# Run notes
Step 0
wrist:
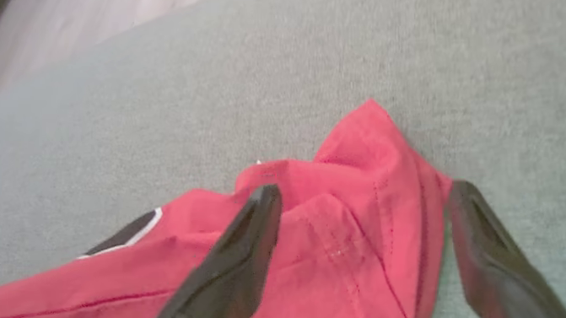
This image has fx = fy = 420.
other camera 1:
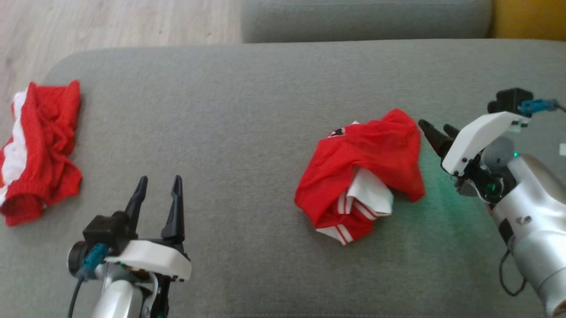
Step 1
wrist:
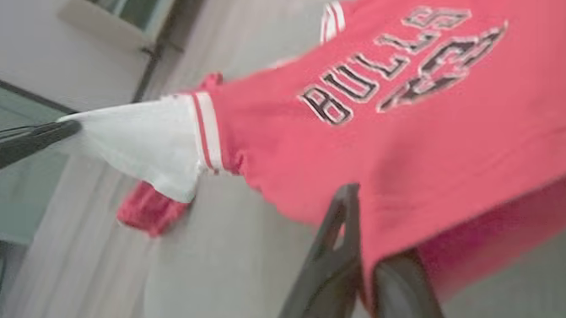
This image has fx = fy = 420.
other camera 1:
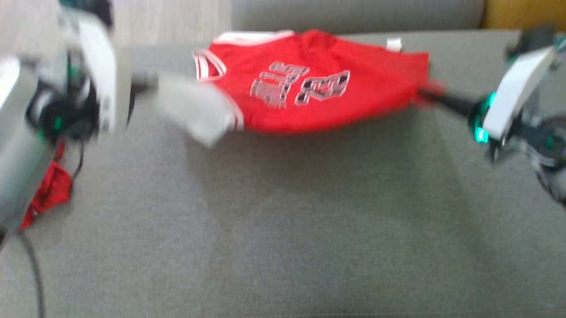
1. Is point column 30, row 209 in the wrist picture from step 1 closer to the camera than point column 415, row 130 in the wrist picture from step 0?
no
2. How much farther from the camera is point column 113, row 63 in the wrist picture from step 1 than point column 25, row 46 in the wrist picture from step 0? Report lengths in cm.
54.7 centimetres
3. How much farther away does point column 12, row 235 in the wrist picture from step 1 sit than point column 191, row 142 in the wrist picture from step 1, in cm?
242.7 centimetres
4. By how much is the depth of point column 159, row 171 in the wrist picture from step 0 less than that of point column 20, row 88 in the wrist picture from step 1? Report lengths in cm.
183.4 centimetres
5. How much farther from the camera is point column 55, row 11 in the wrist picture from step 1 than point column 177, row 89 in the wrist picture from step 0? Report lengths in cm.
182.2 centimetres
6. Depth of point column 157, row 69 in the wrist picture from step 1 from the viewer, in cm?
241.9 centimetres
